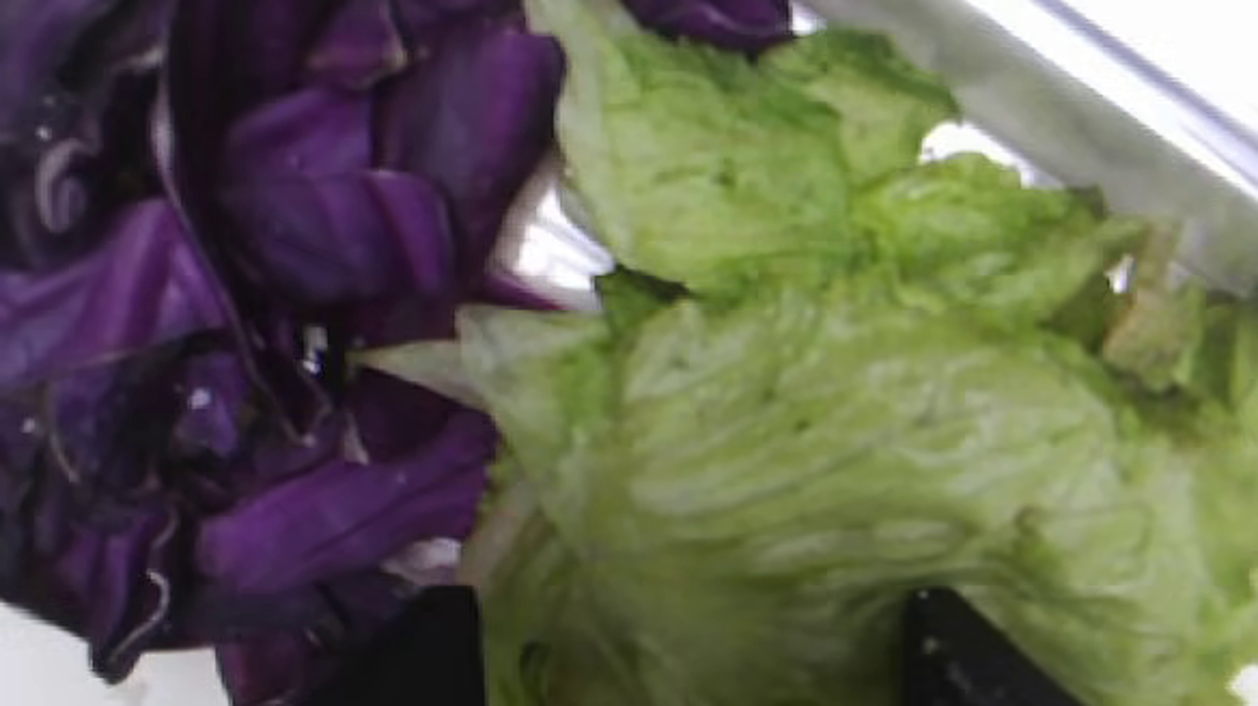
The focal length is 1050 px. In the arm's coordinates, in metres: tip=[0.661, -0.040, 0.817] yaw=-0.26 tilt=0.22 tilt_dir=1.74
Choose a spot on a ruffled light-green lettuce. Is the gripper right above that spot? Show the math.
Ruffled light-green lettuce: pixel (860, 524)
Spot straight below the gripper: (693, 671)
Gap right in the picture ≈ 0.019 m
Gap up in the picture ≈ 0.019 m
Picture right, in the arm's axes = (cos(yaw), sin(yaw)) = (cos(-0.26), sin(-0.26)) = (0.966, -0.257)
Picture up, in the arm's axes = (-sin(yaw), cos(yaw)) = (0.257, 0.966)
Move = gap right × picture right + gap up × picture up = 0.019 × (0.966, -0.257) + 0.019 × (0.257, 0.966) = (0.023, 0.013) m
Goal = tip + move = (0.661, -0.040) + (0.023, 0.013) = (0.684, -0.027) m
Distance to move = √(0.023² + 0.013²) = 0.026 m
Lined up (within 0.02 m)? 0.026 ≥ 0.02, so no
